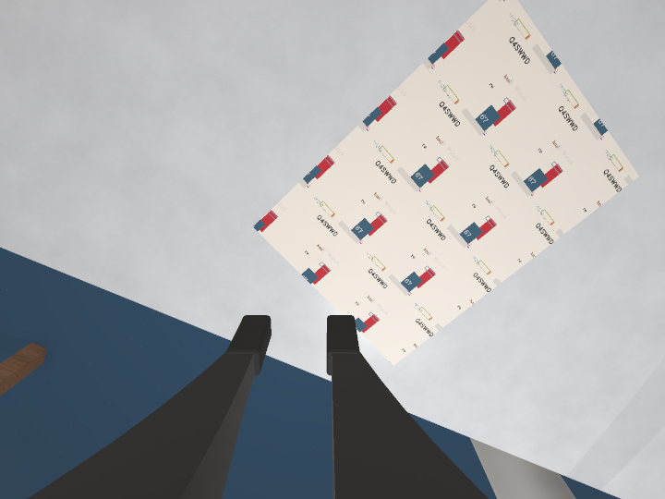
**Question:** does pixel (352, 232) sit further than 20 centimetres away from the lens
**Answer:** Yes

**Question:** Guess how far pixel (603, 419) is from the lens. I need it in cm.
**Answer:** That's 42.2 centimetres.

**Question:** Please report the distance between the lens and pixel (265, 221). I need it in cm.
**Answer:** Around 36.0 centimetres.

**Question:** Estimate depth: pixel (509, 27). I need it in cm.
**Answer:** Estimated at 31.1 centimetres.

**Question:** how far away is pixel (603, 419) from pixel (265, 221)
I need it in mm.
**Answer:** About 435 millimetres, straight-line.

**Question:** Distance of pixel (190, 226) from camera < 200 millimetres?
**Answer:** No

